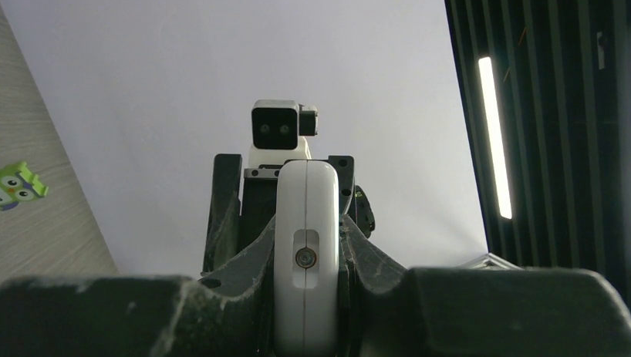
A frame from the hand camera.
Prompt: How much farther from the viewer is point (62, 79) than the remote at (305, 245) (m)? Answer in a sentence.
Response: My estimate is 0.58 m.

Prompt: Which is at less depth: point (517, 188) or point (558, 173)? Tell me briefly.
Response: Point (558, 173), I think.

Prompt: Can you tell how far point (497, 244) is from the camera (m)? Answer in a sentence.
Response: I'd estimate 2.79 m.

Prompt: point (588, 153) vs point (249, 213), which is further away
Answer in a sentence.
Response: Point (588, 153) is deeper.

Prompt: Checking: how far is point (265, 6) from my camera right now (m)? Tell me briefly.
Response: About 0.74 m from the camera.

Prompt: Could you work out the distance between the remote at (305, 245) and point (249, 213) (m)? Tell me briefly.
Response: Estimated: 0.21 m.

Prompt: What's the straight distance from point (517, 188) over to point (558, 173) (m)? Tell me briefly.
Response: Around 0.35 m.

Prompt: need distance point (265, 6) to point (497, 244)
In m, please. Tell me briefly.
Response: Roughly 2.80 m.

